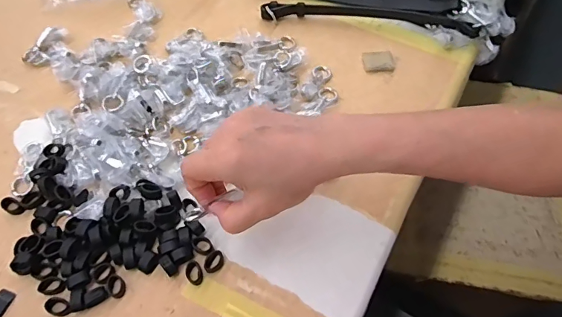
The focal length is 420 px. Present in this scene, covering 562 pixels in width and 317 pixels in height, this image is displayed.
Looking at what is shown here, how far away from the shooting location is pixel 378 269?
39.5 cm

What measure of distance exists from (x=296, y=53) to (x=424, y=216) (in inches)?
21.07

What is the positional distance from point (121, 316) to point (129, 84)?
0.247 metres

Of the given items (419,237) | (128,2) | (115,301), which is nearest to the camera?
(115,301)

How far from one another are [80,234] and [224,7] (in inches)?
13.88

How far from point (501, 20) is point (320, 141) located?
391 millimetres

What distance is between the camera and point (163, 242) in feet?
1.301

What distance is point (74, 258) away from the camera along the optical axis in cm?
38.2

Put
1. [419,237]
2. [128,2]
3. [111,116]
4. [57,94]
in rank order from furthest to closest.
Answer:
[419,237] > [128,2] > [57,94] > [111,116]

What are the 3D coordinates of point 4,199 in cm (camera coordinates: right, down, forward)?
(-27.2, 4.0, 41.7)

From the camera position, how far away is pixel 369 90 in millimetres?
506

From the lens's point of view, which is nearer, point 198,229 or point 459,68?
point 198,229

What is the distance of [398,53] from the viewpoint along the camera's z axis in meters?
0.531

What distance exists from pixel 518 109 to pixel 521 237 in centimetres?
69.4

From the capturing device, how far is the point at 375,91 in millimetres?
506

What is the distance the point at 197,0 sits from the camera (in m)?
0.586

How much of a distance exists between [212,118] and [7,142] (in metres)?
0.227

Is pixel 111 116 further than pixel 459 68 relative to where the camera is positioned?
No

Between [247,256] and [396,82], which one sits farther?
[396,82]

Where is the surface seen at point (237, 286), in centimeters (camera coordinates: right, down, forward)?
(-4.0, 11.7, 38.6)

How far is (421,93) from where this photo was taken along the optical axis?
1.644ft

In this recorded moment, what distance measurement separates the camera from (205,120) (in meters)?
0.460

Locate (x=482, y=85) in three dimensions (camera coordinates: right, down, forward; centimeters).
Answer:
(50.8, -18.5, 107.2)
